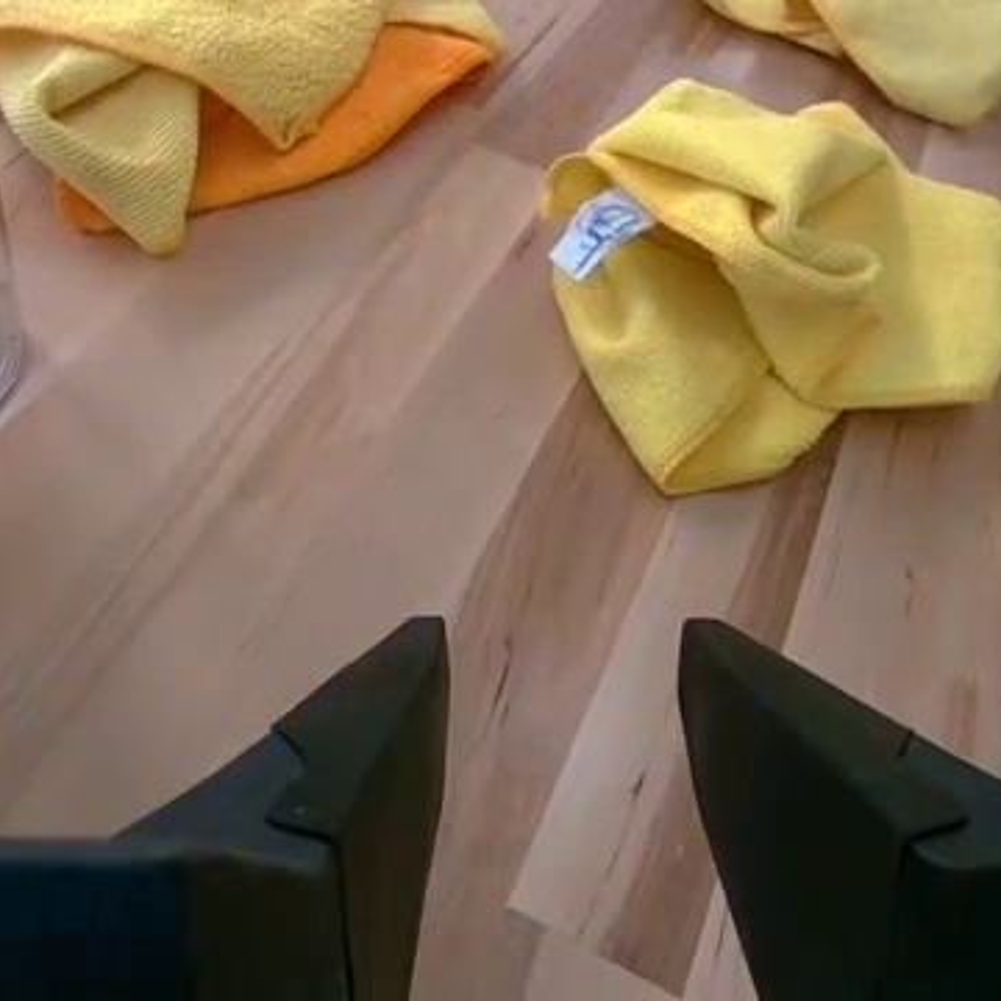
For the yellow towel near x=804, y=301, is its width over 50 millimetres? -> Yes
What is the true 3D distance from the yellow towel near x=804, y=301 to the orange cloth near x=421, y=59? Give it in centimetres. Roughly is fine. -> 18 centimetres
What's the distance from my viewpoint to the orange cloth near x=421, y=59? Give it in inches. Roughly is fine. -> 14 inches
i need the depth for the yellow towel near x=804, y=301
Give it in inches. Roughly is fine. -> 11 inches
